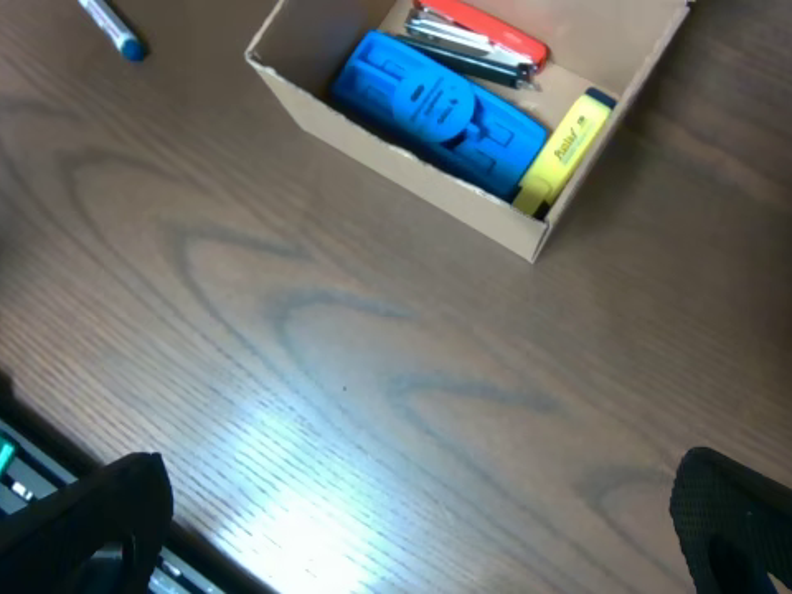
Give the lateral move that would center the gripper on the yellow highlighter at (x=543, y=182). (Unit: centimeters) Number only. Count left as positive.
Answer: -7.9
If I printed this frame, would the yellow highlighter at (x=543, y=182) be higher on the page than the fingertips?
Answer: yes
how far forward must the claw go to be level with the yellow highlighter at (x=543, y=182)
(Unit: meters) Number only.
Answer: 0.268
